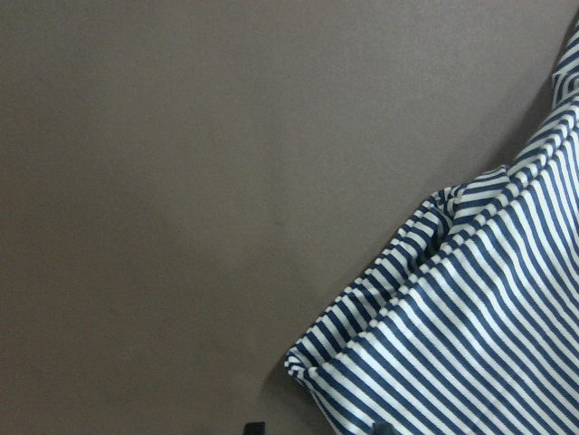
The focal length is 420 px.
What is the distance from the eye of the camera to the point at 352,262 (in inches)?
7.34

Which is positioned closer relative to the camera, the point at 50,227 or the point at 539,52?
the point at 50,227

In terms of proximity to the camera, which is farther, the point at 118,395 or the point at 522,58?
the point at 522,58

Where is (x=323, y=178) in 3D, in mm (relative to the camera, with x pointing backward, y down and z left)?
(-186, -18, -15)

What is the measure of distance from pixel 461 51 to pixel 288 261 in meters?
0.133

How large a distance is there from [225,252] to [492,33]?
17.0 cm

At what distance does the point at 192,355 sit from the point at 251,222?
5.9 centimetres

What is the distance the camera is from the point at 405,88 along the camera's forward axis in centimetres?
19.7

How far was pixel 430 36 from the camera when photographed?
7.93 inches

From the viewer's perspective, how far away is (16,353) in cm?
15.5

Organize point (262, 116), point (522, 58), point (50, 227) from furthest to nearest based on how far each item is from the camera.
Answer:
point (522, 58)
point (262, 116)
point (50, 227)

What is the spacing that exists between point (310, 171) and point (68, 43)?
110mm

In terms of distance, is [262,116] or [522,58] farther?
[522,58]

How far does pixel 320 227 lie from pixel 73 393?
11.7cm

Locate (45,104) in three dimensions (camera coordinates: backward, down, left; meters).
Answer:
(-0.163, -0.045, 0.095)

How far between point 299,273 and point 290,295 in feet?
0.034

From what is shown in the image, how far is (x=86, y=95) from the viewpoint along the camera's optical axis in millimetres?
166

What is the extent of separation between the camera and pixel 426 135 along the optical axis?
19.8 cm

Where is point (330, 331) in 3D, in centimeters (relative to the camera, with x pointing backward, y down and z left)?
(-17.8, 4.7, -1.7)

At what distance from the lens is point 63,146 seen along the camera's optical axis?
164mm

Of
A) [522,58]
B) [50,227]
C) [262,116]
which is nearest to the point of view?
[50,227]

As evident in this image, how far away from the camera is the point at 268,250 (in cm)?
17.8

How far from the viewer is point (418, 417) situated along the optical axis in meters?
0.170
